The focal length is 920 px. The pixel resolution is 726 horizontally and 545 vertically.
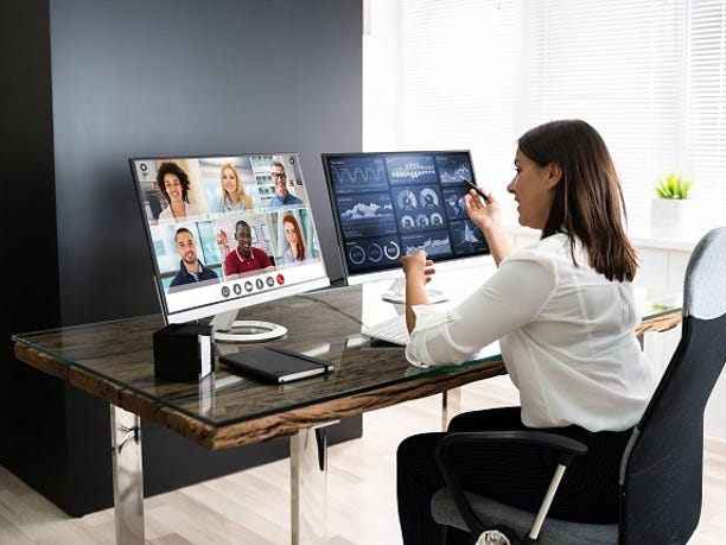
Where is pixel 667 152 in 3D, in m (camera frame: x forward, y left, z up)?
(3.95, -1.32, 0.52)

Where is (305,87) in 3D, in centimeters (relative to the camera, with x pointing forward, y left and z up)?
(345, 22, 70)

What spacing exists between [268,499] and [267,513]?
0.12 metres

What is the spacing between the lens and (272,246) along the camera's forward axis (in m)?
2.46

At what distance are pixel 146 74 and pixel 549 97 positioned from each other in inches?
83.6

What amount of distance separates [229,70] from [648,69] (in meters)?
1.87

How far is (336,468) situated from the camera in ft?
11.4

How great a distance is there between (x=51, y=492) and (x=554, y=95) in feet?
9.22

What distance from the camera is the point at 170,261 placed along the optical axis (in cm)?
219

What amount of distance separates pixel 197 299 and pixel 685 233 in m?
2.30

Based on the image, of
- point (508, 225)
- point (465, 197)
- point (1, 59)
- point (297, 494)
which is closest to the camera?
point (297, 494)

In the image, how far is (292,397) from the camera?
1.75m

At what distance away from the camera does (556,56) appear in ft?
14.2

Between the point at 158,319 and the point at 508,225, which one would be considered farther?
the point at 508,225

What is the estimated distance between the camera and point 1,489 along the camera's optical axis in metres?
3.23

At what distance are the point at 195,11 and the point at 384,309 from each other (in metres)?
1.24

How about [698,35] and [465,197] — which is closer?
[465,197]

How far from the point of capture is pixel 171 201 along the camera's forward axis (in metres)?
2.25

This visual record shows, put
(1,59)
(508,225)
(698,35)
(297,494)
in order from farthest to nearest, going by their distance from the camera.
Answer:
1. (508,225)
2. (698,35)
3. (1,59)
4. (297,494)

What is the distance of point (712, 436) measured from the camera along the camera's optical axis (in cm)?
372

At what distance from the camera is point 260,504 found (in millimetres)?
3140

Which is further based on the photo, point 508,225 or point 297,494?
point 508,225

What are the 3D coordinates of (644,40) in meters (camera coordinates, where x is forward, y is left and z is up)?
(3.97, -1.22, 1.00)
